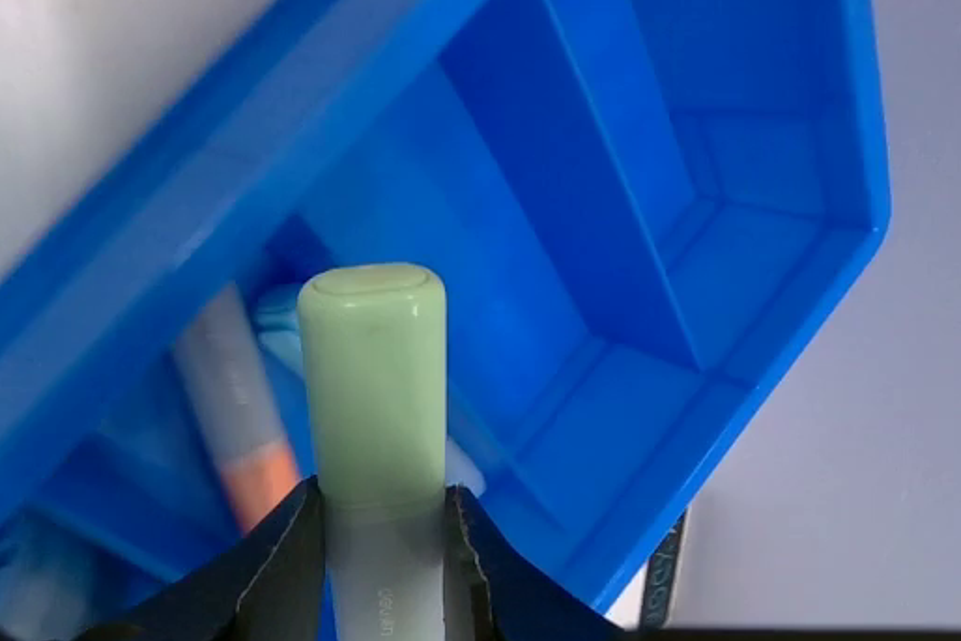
[INFO] side offset from the jaws to the blue tray located at (x=872, y=124): Right by 160 millimeters.
[INFO] the green highlighter located at (x=374, y=385) distance from fingertips: 31 millimeters.
[INFO] the blue tray located at (x=872, y=124) axial distance ahead of gripper: 151 millimeters.
